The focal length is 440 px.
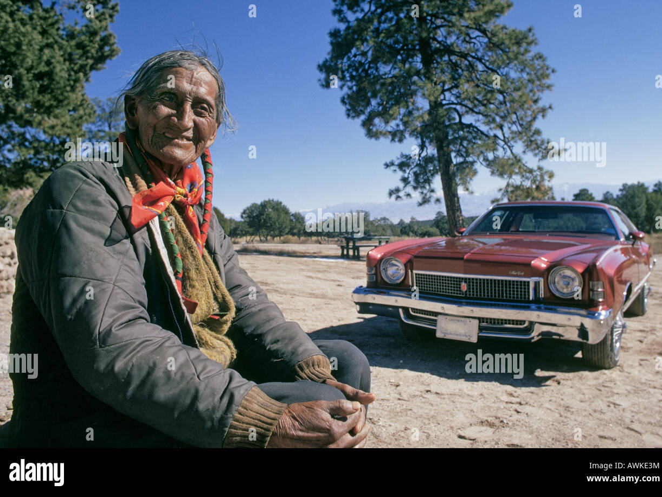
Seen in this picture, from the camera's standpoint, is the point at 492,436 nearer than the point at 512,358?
Yes

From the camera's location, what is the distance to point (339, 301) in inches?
294

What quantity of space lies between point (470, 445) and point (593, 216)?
3723 mm

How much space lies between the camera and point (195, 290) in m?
1.39

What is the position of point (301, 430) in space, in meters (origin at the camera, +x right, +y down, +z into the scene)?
(-0.08, 0.46, 1.12)

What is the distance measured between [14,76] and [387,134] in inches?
449

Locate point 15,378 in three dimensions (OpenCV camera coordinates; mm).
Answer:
(-836, 344, 1180)

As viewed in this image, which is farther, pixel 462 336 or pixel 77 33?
pixel 77 33

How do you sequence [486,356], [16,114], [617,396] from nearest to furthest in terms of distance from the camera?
[617,396] → [486,356] → [16,114]

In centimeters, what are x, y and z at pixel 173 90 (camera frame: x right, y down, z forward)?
(-51, -52, 145)

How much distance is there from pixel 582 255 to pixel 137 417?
3764 mm

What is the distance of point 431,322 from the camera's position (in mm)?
4215

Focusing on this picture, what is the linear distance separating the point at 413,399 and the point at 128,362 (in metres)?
2.70

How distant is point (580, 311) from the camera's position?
3.49 m

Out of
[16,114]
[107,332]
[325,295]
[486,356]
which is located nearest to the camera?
[107,332]

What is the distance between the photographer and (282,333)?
163 centimetres

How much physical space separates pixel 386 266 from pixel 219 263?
3074 millimetres

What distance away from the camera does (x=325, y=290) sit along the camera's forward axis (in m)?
8.60

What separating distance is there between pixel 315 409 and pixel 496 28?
1765cm

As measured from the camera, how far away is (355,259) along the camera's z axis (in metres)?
15.6

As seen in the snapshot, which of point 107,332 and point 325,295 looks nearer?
point 107,332

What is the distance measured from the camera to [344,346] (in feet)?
5.48

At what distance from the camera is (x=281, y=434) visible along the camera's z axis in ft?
3.59
